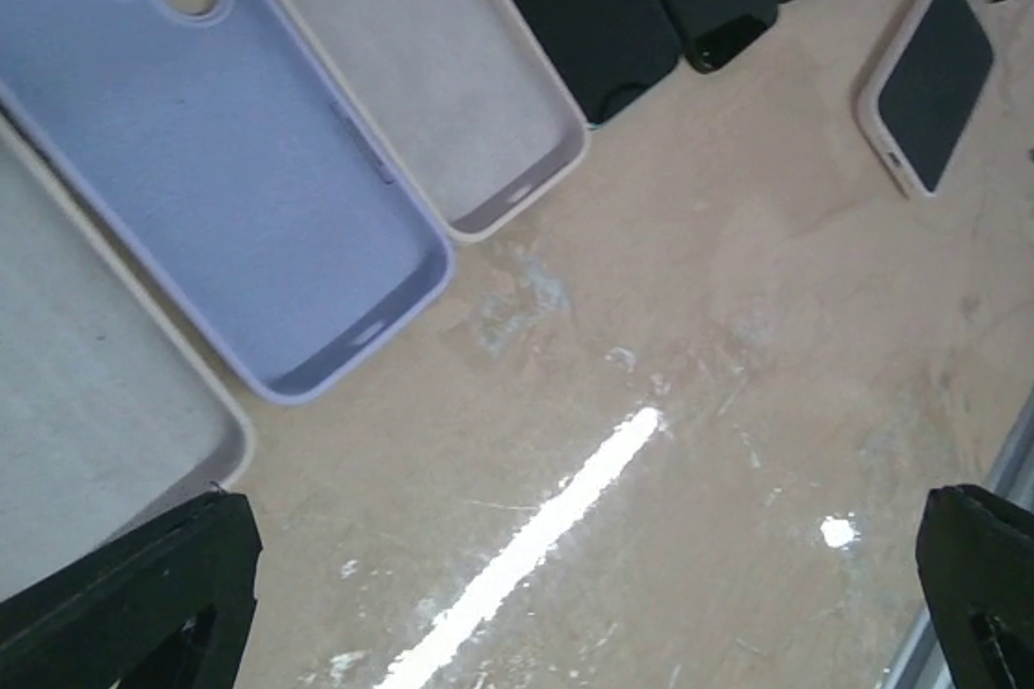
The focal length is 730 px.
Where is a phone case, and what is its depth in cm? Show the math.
Location: (188, 114)
Edges: (87, 201), (296, 38)
Apparent size = sqrt((296 - 87)**2 + (201 - 38)**2) = 265 px
Actual size ~ 7.7 cm
Depth = focal length * actual size / apparent size = 730 * 7.7 / 265 = 21.2 cm
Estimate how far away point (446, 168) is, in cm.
25.3
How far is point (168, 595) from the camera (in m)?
0.076
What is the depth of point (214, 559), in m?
0.086
